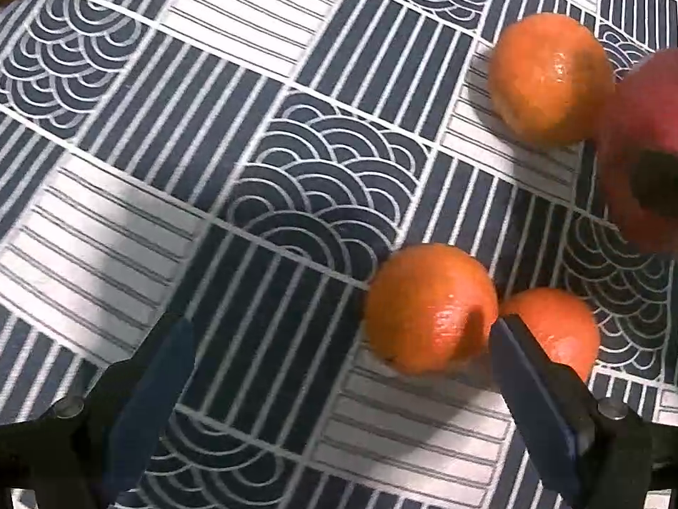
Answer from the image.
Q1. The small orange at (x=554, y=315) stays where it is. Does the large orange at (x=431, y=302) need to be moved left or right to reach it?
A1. Right

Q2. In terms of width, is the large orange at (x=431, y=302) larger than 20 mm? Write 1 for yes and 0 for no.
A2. 1

